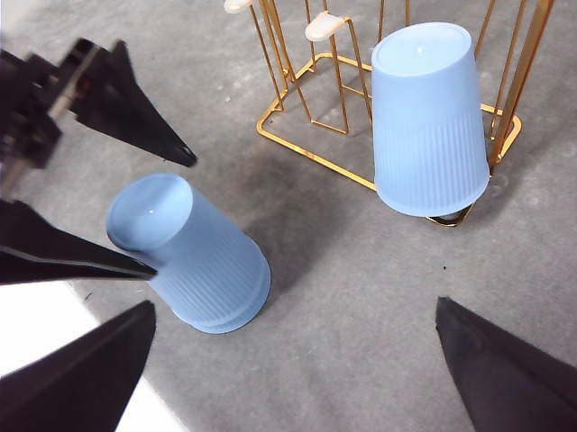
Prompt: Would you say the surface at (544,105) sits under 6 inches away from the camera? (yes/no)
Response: No.

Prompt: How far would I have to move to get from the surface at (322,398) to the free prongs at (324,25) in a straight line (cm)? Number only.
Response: 26

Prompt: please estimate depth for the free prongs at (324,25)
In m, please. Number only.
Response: 0.27

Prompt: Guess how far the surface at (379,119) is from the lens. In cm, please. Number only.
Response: 26

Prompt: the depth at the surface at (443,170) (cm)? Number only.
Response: 26

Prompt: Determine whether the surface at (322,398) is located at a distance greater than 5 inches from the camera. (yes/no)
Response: Yes.

